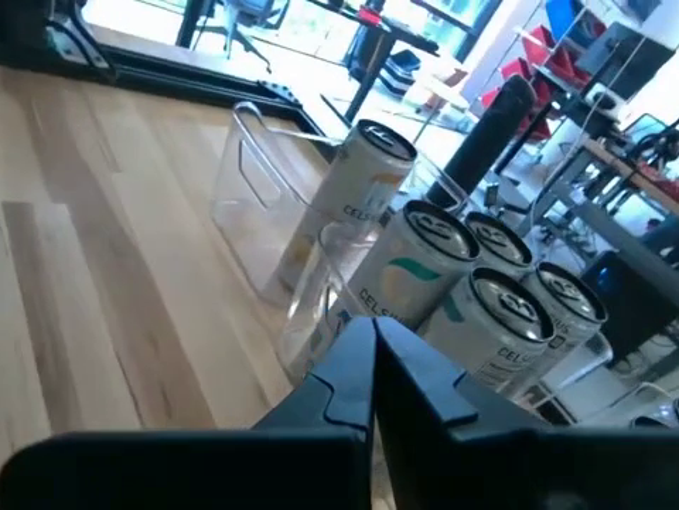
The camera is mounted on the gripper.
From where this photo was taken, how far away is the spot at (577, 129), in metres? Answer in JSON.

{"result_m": 3.504}

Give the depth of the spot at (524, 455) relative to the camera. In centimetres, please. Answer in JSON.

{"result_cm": 3.9}

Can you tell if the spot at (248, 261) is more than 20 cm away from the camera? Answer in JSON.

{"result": true}

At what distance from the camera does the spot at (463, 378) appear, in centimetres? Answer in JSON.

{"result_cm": 7.3}

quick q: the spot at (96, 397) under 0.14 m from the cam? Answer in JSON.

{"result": false}

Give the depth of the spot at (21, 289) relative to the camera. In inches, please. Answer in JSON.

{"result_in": 11.6}

